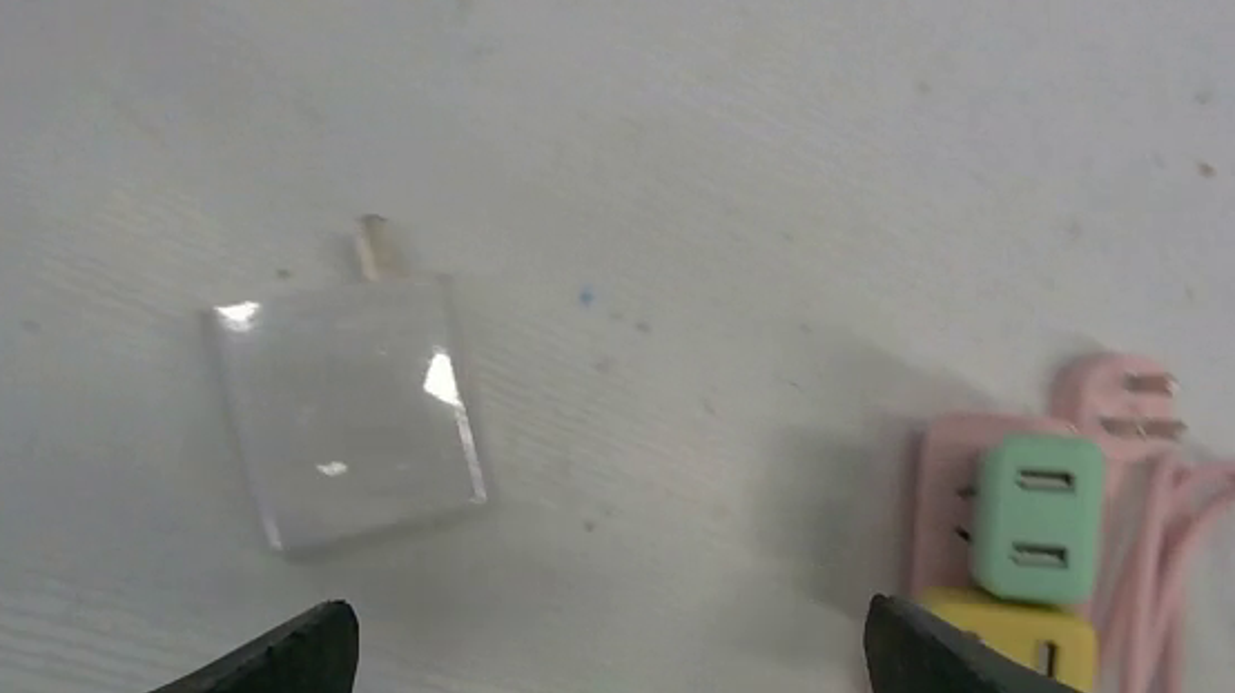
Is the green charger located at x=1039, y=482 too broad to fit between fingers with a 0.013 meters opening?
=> yes
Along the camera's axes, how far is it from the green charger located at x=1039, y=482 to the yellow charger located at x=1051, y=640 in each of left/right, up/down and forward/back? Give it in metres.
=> 0.004 meters right, 0.038 meters down, 0.002 meters forward
